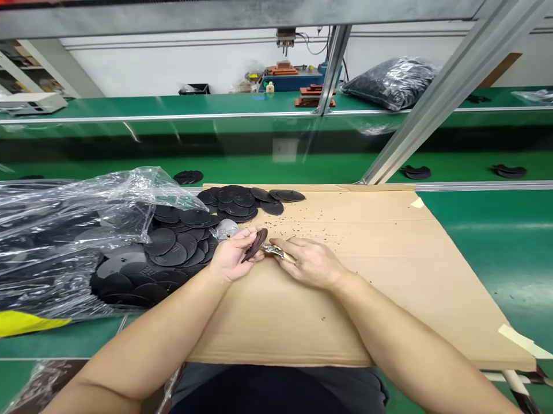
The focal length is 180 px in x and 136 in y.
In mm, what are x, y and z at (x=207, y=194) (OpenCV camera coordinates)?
(-177, -43, 447)

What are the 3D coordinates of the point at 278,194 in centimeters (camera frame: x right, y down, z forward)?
(0.3, -4.1, 46.4)

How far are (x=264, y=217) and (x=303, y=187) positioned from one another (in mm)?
153

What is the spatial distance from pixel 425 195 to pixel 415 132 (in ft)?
0.825

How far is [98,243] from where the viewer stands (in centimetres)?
26.4

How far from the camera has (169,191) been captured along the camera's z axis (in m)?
0.384

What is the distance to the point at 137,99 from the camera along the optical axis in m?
1.895

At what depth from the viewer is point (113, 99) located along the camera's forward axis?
6.062 feet

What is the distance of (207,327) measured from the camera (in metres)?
0.278

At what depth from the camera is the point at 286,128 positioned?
5.433 feet

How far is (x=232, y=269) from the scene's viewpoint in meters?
0.291

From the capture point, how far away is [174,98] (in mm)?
1875

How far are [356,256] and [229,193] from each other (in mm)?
336

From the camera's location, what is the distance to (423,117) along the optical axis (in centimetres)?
30.4

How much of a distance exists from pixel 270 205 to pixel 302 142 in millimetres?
1210

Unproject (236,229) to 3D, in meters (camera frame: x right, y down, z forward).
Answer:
(-0.087, 0.063, 0.389)
